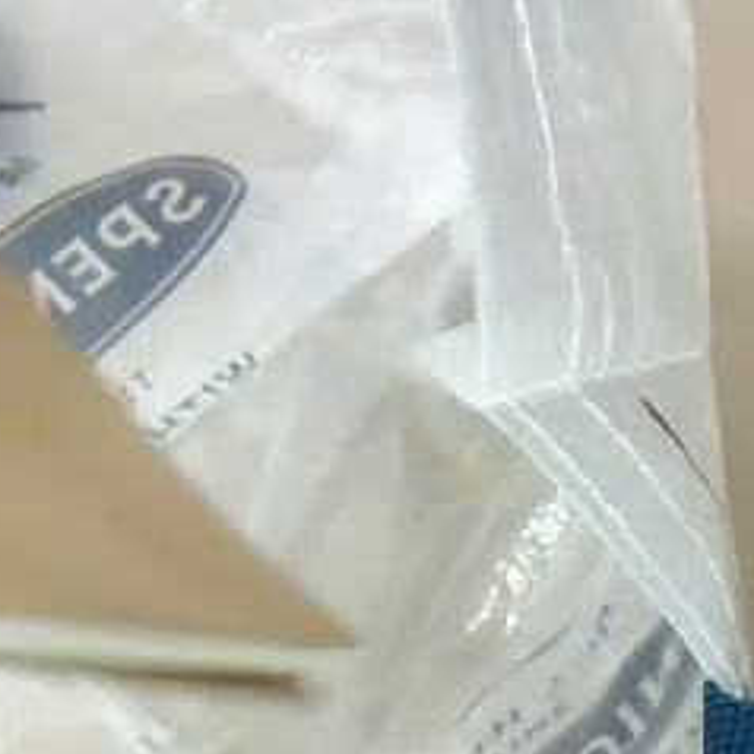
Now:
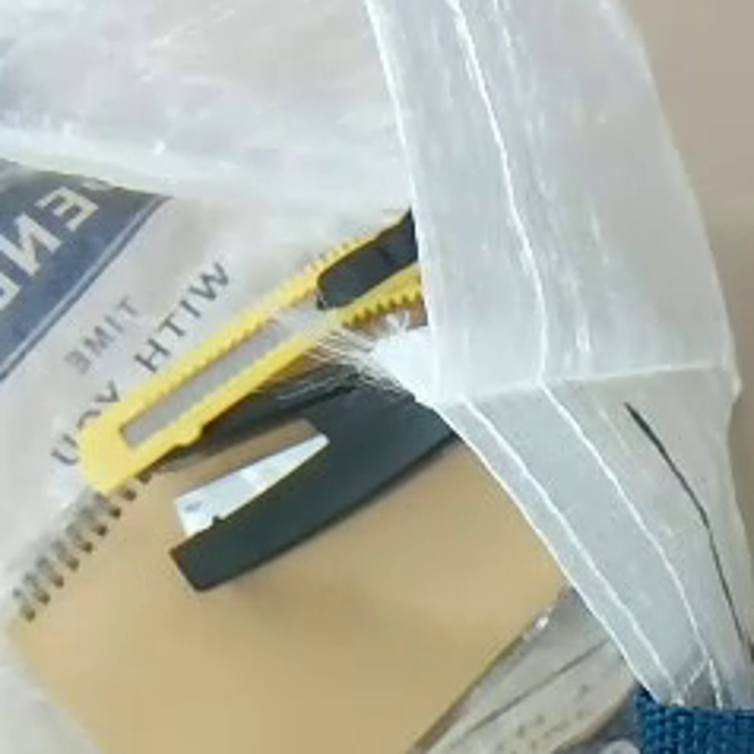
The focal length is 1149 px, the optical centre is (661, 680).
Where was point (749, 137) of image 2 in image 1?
[750, 137]
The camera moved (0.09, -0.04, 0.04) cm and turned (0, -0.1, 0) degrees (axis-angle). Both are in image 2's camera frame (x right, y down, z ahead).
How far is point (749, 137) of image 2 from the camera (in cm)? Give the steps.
Same point in image 1: (750, 137)
Lens distortion: too large to triangulate
Depth ≈ 35.3 cm
